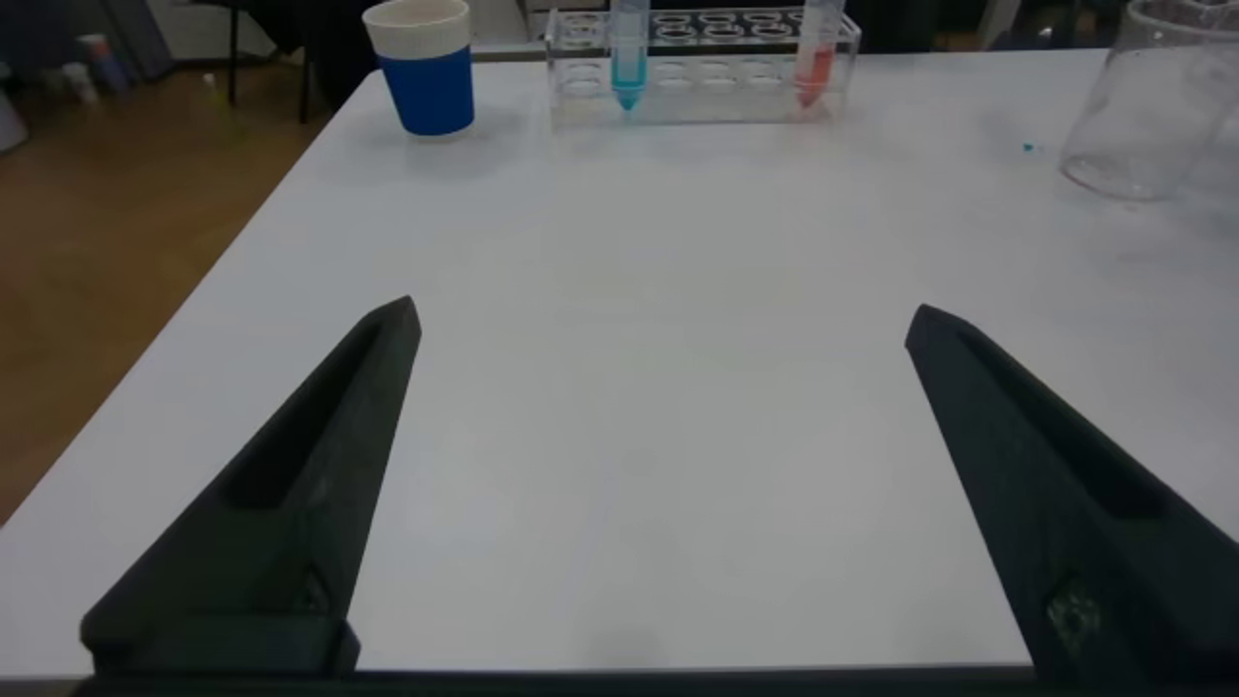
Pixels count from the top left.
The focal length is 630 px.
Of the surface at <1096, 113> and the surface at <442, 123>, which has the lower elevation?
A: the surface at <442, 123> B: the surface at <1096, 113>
A
